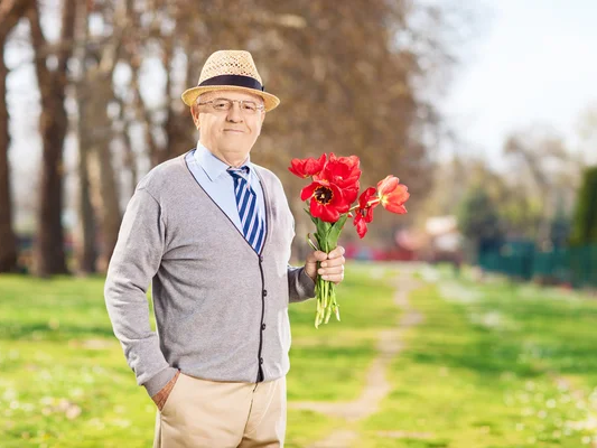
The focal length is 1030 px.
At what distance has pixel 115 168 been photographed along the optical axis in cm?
3492

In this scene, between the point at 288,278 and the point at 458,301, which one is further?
the point at 458,301

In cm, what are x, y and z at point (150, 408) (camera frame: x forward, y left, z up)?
(966, 138, -172)

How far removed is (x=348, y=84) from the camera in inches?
878

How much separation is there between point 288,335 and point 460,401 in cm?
673

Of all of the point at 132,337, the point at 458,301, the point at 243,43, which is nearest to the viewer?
the point at 132,337

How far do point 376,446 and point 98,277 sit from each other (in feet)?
87.9

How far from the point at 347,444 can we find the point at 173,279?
4404mm

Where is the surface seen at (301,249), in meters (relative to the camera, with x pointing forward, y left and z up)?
(60.06, -0.20, -1.47)

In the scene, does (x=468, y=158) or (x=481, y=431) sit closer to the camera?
(x=481, y=431)

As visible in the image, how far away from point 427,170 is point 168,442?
131 ft

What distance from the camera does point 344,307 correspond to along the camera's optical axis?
2602 centimetres

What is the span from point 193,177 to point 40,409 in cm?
566

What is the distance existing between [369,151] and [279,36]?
15.2ft

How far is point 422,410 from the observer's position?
32.8 feet

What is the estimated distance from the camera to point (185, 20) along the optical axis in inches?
739

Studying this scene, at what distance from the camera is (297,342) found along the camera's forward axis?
16.6 metres

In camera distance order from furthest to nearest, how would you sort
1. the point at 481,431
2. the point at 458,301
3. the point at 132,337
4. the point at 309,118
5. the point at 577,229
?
the point at 577,229
the point at 458,301
the point at 309,118
the point at 481,431
the point at 132,337

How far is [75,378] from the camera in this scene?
430 inches

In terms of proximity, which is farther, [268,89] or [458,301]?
[458,301]

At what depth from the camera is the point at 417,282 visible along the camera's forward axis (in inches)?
1957

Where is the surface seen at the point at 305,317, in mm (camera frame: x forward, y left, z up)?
(22218, -145, -2016)

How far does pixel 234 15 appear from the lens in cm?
1890
